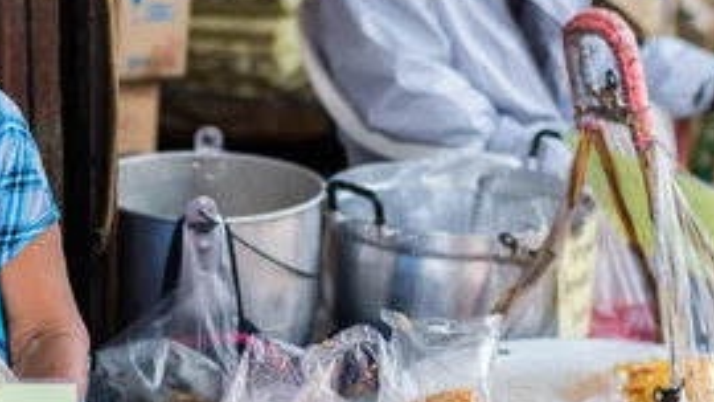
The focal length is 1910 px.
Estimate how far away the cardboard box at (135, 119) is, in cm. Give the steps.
Edge pixels: (138, 82), (136, 154)
Actual size ≈ 15.4 cm
Size in pixels = sqrt((138 - 136)^2 + (154 - 82)^2) = 72 px
Distance = focal length * actual size / size in pixels = 1910 * 15.4 / 72 = 408.5 cm
